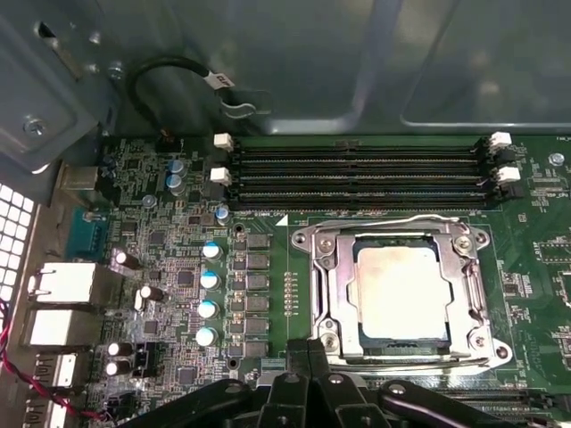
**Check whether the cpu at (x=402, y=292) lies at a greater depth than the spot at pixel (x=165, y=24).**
yes

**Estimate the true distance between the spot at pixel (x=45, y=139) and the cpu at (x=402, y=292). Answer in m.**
approx. 0.167 m

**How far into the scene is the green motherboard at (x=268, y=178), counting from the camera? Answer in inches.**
approx. 7.7 in

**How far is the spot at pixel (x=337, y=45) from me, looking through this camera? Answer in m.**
approx. 0.149 m

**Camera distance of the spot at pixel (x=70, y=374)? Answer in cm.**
approx. 15.0 cm

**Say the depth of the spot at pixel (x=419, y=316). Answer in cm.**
approx. 16.4 cm

